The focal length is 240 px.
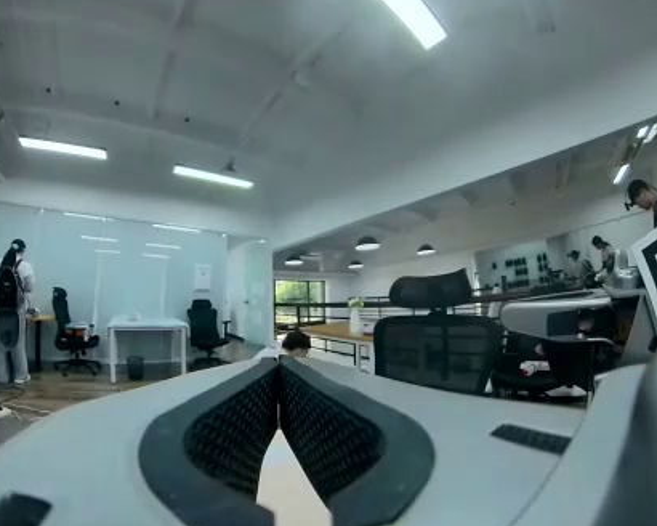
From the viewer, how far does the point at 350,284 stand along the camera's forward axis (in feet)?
22.419

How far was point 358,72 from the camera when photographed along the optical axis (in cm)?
258.6

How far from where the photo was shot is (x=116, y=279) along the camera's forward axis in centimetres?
283.3

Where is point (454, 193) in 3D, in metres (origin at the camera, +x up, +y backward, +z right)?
(0.752, -2.653, 1.447)

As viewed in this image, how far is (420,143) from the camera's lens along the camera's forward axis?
2.811 metres

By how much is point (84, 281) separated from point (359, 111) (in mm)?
4958

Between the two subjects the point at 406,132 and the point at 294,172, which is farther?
the point at 294,172

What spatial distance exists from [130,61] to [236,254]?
4.095 metres

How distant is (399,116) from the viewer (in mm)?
2998

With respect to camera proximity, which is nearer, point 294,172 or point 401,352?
point 401,352

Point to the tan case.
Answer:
(297,520)

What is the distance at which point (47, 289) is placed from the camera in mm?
2045

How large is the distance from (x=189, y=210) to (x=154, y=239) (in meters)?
0.833

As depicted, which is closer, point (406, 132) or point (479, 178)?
point (479, 178)

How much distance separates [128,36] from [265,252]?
4.184 m

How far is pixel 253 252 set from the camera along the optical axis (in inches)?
199.18

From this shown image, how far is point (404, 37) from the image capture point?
82.80 inches

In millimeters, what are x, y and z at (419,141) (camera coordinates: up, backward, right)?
(1460, -2826, 1177)
